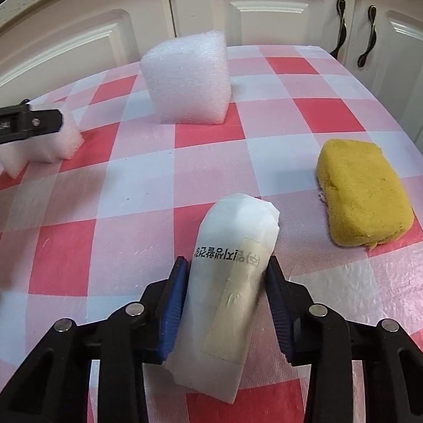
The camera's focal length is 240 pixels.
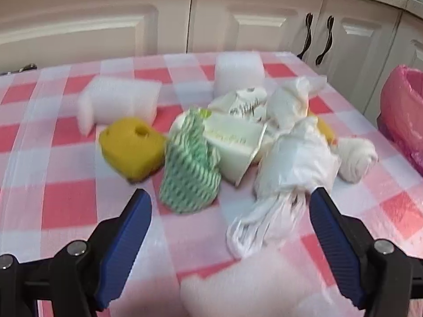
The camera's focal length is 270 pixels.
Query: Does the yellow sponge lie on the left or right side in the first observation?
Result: Right
